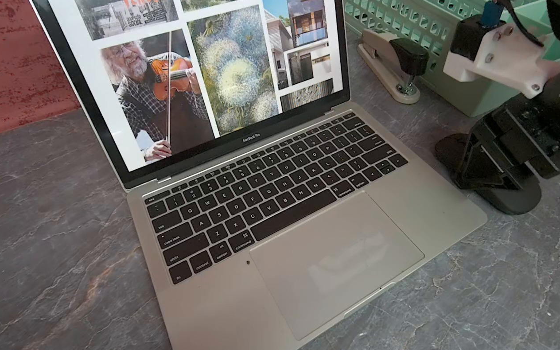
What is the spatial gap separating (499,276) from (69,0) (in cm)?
43.1

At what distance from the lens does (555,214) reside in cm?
30.8

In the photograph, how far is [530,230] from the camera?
29.5 cm

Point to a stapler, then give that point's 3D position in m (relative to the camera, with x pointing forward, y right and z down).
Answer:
[391,63], at (0.442, 0.159, -0.148)

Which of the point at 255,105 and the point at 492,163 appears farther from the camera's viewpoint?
the point at 255,105

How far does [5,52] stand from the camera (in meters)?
0.382

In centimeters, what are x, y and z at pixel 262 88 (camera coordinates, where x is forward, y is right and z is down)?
(35.7, -2.0, -9.3)

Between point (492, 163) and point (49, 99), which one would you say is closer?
point (492, 163)

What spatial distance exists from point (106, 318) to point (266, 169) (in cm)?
20.0

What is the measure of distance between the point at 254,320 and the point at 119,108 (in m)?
0.225

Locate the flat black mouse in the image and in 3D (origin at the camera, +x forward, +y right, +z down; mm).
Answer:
(512,200), at (303, 235, 25)

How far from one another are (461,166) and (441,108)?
12.9 centimetres

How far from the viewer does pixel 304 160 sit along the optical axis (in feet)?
1.140

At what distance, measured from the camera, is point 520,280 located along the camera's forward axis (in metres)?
0.262

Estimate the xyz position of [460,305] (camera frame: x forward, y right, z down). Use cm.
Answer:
(24.8, 15.2, 10.4)

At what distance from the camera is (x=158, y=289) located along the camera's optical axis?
0.247 meters

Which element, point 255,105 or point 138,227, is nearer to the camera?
point 138,227

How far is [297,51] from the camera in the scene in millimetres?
365

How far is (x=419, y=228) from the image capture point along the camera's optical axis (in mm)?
286
